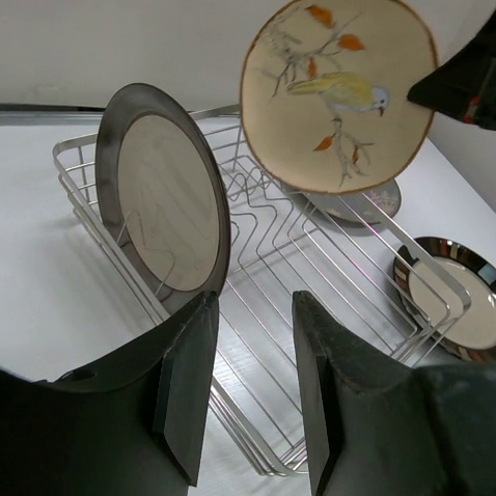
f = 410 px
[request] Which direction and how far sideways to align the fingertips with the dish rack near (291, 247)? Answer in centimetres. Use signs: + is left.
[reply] -3.7
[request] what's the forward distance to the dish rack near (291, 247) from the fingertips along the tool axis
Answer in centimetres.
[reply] 28.7
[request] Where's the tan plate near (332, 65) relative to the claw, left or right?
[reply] right
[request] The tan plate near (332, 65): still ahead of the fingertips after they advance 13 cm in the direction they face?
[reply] yes
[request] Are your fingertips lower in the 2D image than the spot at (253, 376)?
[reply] no
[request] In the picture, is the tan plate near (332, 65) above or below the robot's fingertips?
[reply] above
